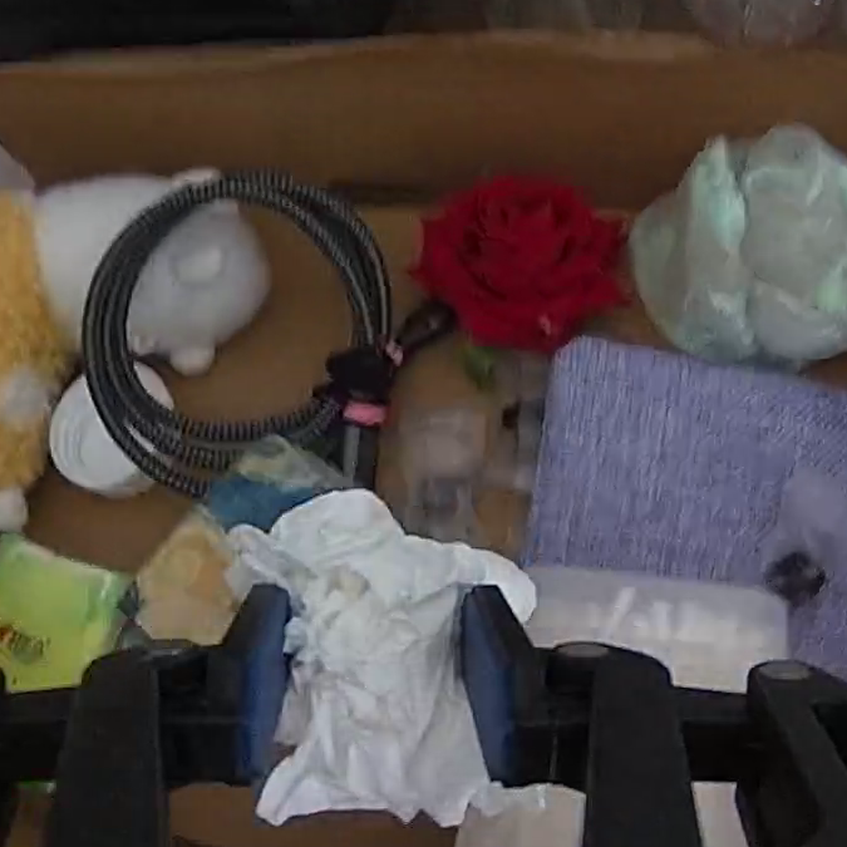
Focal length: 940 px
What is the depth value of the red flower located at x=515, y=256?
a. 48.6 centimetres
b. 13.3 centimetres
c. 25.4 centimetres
c
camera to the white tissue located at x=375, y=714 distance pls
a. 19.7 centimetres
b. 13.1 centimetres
b
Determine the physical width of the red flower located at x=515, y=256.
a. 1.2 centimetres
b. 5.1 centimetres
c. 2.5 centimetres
b
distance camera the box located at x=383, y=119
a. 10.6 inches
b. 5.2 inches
a
